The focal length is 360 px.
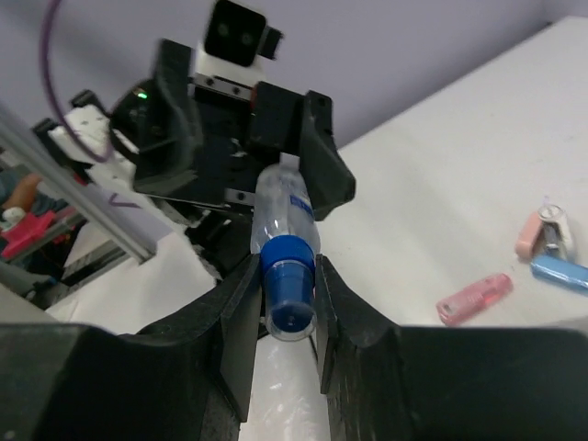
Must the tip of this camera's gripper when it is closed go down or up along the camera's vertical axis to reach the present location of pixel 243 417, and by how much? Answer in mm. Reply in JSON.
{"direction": "down", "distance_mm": 37}

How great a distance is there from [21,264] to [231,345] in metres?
1.62

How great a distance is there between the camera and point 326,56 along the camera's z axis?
2.284 feet

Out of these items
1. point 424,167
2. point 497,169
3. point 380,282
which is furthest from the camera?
point 424,167

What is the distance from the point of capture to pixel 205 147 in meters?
0.25

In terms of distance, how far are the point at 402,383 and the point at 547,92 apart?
0.71 meters

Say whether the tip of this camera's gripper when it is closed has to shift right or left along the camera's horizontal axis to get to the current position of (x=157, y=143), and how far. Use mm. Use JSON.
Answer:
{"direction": "left", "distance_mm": 82}

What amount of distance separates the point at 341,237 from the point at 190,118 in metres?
0.40

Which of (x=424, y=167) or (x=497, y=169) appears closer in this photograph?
(x=497, y=169)

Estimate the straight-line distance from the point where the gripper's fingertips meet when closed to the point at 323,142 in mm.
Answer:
118

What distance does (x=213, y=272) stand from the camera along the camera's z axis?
0.49m

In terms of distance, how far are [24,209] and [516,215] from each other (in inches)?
60.73

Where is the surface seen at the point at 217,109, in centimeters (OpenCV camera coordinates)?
(-6.4, -8.2, 27.2)

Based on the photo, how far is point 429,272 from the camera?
17.58 inches

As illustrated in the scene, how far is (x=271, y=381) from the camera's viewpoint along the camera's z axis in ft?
1.44

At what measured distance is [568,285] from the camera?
35.6cm

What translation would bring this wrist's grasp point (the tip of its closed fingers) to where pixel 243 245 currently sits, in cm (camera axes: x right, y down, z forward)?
(-7.1, 1.8, 33.0)

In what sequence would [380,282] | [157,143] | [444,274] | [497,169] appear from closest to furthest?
[157,143]
[444,274]
[380,282]
[497,169]

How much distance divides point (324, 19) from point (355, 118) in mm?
207

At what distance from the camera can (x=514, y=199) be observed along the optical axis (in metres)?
0.46

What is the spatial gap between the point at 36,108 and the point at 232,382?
729mm

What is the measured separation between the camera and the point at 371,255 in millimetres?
511

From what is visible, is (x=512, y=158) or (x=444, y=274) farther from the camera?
(x=512, y=158)

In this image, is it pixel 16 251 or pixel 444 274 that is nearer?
pixel 444 274

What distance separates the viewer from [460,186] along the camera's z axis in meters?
0.52

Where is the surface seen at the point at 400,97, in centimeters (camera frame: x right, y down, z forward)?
(21.3, -26.1, 78.0)

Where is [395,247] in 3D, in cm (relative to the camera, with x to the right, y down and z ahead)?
(12.9, 4.1, 50.0)
